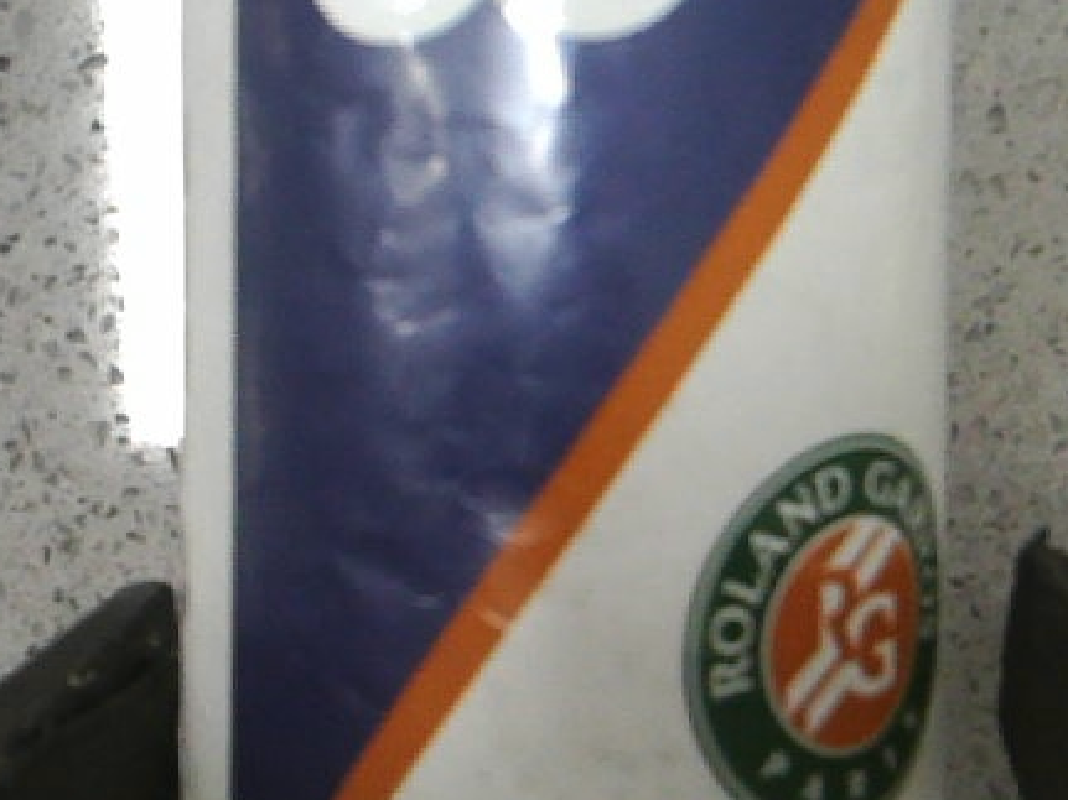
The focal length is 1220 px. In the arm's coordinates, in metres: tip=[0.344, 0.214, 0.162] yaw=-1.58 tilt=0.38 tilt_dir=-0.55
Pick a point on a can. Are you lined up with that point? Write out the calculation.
Can: at (556, 253)
Going straight down, the gripper lands at: (605, 657)
Offset right in the picture ~ -0.010 m
Offset up in the picture ~ 0.038 m
Picture right, in the arm's axes = (cos(yaw), sin(yaw)) = (cos(-1.58), sin(-1.58)) = (-0.009, -1.000)
Picture up, in the arm's axes = (-sin(yaw), cos(yaw)) = (1.000, -0.009)
Move = offset right * picture right + offset up * picture up = -0.010 * (-0.009, -1.000) + 0.038 * (1.000, -0.009) = (0.038, 0.010) m
Goal = tip + move = (0.344, 0.214) + (0.038, 0.010) = (0.382, 0.224) m
Length of the move = sqrt(0.038**2 + 0.010**2) = 0.039 m
Lined up (within 0.02 m)? 0.039 >= 0.02, so no
